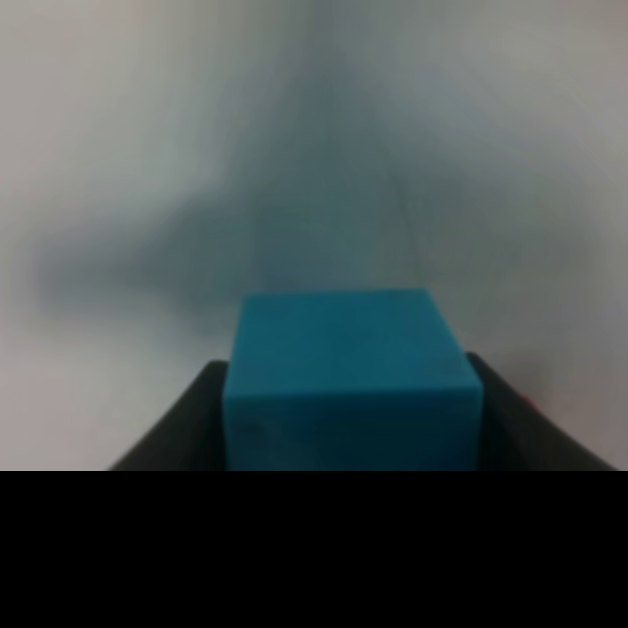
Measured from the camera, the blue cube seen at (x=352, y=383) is 0.083 metres away.
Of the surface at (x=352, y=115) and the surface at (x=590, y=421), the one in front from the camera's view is the surface at (x=352, y=115).
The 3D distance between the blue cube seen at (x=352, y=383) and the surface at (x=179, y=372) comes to 0.087 metres.
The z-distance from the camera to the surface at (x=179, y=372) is 0.152 metres.
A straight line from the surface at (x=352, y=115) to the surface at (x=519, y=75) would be 0.050 metres long.
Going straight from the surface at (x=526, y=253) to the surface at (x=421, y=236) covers 0.034 metres.
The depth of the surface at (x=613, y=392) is 0.164 metres.
